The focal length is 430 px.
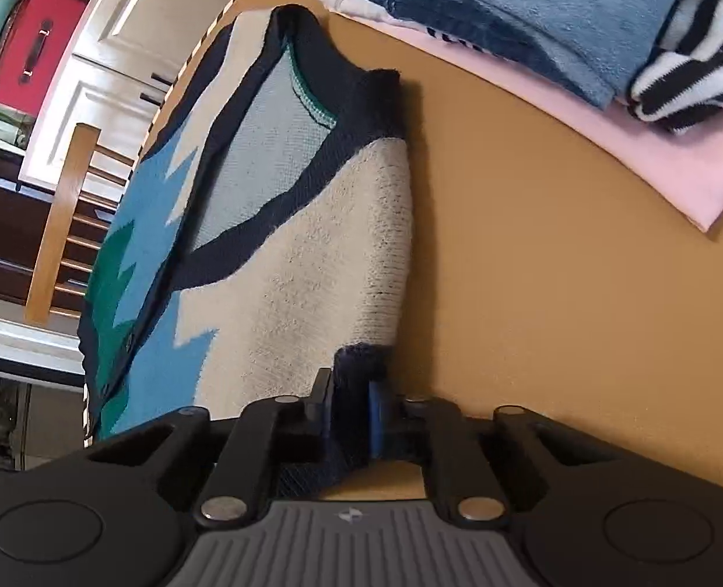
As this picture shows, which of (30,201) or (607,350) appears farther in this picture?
(30,201)

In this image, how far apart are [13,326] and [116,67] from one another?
5.063 feet

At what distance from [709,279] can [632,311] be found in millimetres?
33

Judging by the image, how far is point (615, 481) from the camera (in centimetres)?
6.1

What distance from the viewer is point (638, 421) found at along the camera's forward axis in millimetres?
125

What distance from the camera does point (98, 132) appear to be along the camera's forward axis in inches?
29.92

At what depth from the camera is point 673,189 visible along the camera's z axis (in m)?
0.123

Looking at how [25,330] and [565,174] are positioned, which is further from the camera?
[25,330]

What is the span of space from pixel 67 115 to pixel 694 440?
1.464 m

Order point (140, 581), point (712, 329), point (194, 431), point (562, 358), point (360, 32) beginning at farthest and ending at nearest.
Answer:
point (360, 32) → point (562, 358) → point (712, 329) → point (194, 431) → point (140, 581)

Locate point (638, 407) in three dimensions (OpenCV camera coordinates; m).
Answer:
(0.096, 0.040, 0.126)

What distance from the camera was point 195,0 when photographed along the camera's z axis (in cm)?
96.4

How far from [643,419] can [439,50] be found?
20.9 cm

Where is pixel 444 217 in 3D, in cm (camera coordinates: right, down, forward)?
(3.9, -3.6, 20.2)

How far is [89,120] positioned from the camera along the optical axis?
3.474 ft

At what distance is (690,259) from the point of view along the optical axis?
121 millimetres

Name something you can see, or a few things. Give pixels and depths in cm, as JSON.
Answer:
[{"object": "table", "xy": [572, 308], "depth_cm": 15.1}]

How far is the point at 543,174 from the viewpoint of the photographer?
0.168 meters
